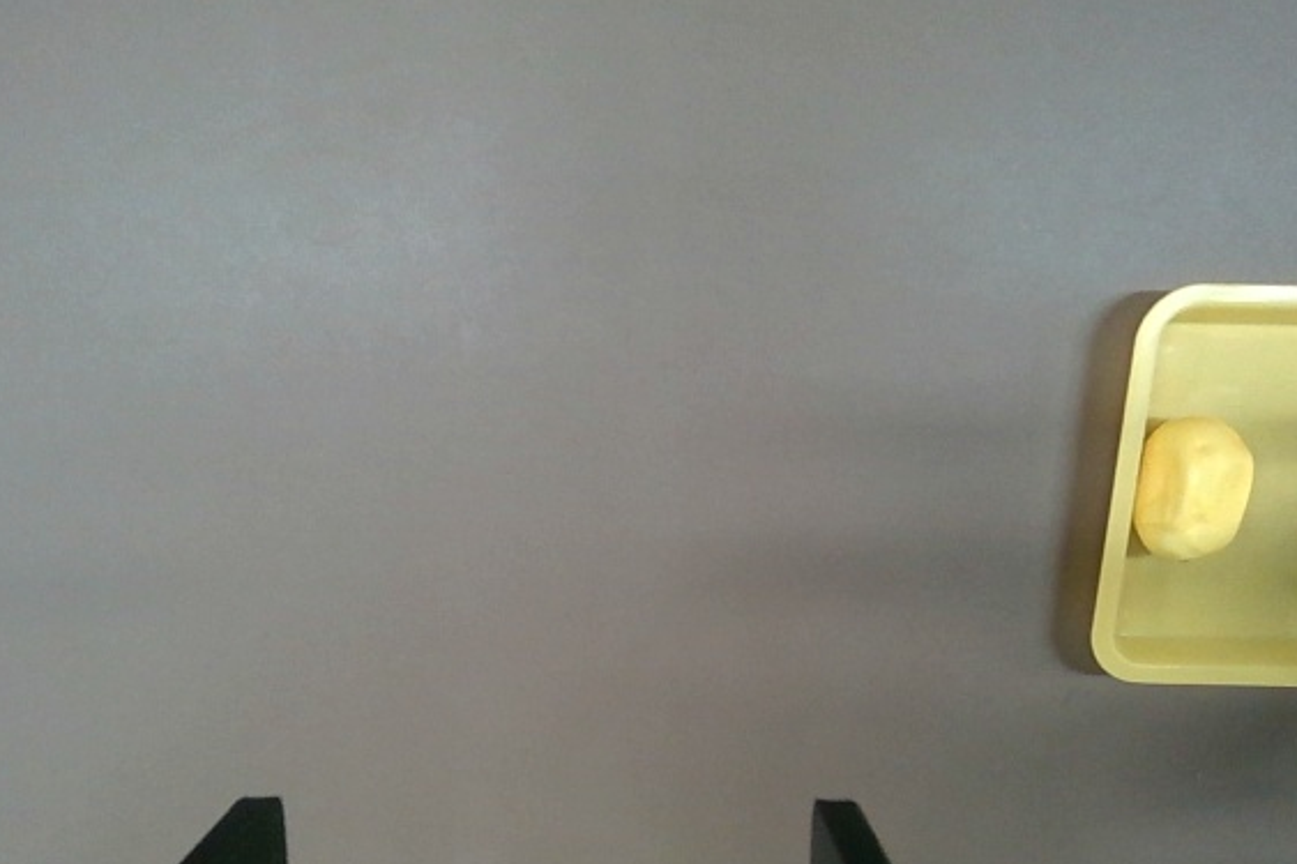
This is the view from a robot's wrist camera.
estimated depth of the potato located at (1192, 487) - 557mm
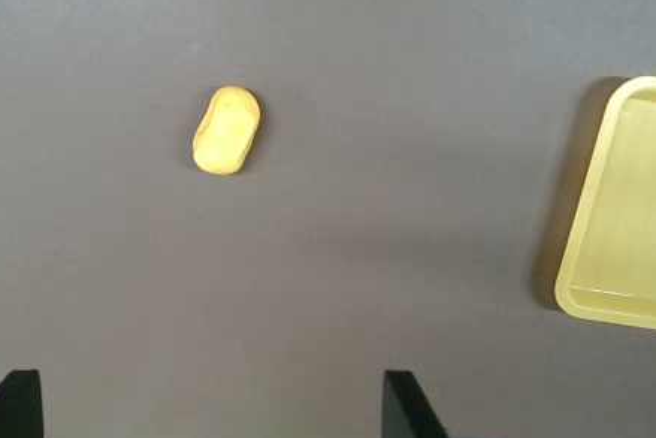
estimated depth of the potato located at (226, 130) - 594mm
